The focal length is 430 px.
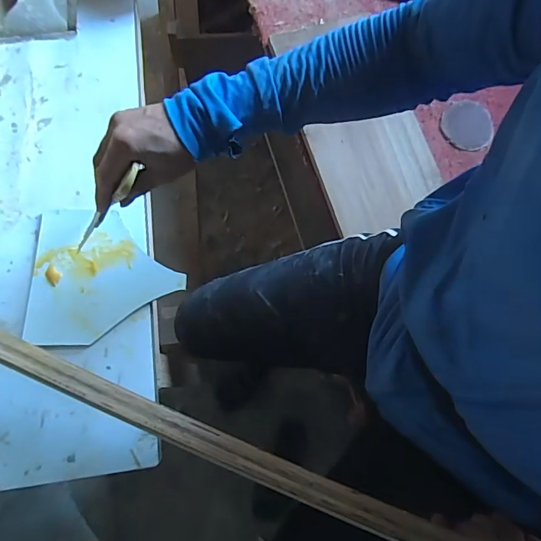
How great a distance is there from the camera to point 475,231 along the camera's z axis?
298 mm

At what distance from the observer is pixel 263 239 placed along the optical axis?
141.5cm

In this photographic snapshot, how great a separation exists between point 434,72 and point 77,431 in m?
0.555

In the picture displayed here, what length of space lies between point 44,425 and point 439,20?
59.6 cm

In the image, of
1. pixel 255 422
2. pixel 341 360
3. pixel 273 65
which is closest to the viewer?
pixel 273 65

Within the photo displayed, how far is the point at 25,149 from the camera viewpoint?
0.624 m

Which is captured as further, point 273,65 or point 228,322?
point 228,322

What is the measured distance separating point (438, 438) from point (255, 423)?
815 millimetres

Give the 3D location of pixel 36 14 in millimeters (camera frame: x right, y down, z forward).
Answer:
(-911, -996, 1645)

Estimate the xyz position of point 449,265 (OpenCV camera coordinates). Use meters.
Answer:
(0.145, -0.005, 0.343)

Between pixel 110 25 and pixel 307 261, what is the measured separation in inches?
19.34

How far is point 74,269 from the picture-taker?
0.572m

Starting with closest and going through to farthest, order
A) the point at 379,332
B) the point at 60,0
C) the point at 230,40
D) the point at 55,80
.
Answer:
the point at 379,332, the point at 55,80, the point at 230,40, the point at 60,0

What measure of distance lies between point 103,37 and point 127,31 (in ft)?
0.122

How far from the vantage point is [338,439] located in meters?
1.142

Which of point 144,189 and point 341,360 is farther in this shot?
point 341,360

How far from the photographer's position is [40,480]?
0.513 metres

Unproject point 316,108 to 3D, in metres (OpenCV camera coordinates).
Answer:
(0.046, -0.159, 0.415)

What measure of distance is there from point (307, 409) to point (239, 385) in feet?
0.653

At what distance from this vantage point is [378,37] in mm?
373

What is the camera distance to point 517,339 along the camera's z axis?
0.248m

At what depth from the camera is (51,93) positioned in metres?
0.647

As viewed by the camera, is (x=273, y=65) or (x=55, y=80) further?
(x=55, y=80)
